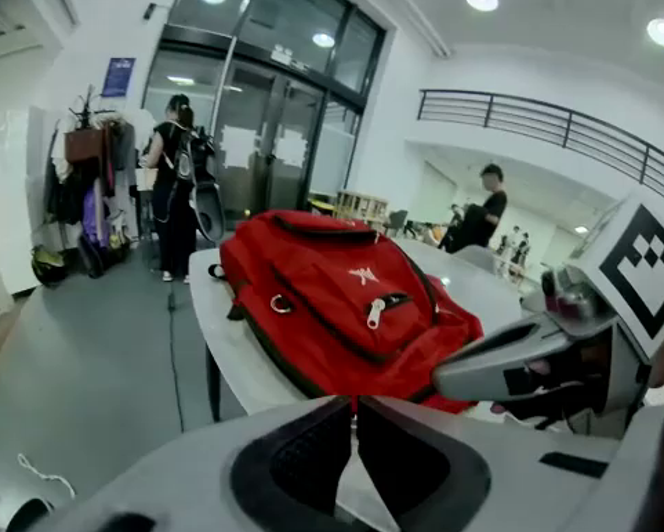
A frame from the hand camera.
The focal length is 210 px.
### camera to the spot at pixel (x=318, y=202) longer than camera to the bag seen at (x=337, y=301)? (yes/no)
Yes.

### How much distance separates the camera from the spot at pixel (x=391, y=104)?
Around 351.2 centimetres.

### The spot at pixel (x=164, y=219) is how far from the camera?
Around 136.4 centimetres.

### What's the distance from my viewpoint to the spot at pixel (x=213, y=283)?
Around 35.0 centimetres.

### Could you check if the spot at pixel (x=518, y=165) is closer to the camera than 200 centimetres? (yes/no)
No.

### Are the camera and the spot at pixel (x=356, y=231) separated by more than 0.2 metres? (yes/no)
Yes.

